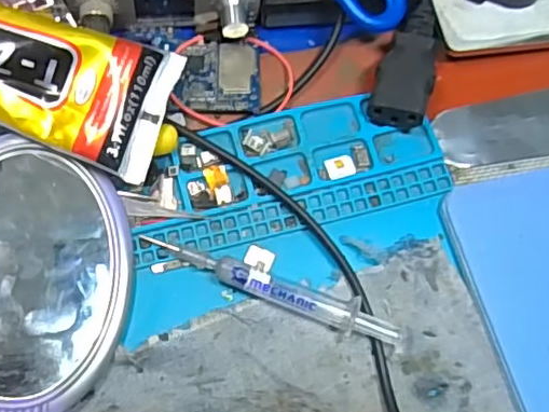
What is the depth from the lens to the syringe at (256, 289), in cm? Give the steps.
Edges: (137, 239), (401, 337)
Actual span across the view ≈ 11.0 cm
Span in pixels = √((401 − 137)² + (337 − 239)²) = 282 px
Focal length ≈ 630 px
Distance from the camera = focal length × actual span ÷ span in pixels = 630 × 11.0 ÷ 282 = 24.6 cm
